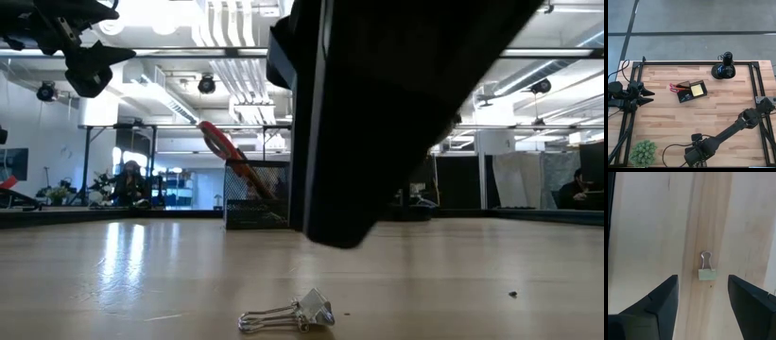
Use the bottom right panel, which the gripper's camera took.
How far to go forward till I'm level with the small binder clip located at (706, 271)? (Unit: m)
~0.026 metres

